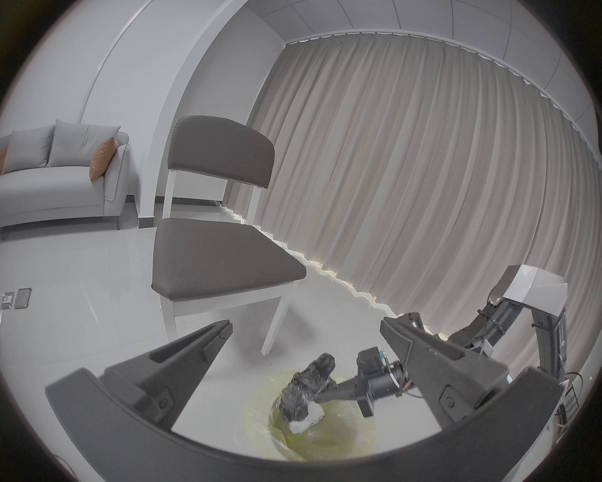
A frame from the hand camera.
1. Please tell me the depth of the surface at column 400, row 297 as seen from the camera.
118.8cm.
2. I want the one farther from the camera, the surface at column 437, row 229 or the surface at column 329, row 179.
The surface at column 329, row 179.
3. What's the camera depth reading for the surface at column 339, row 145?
138.9cm.
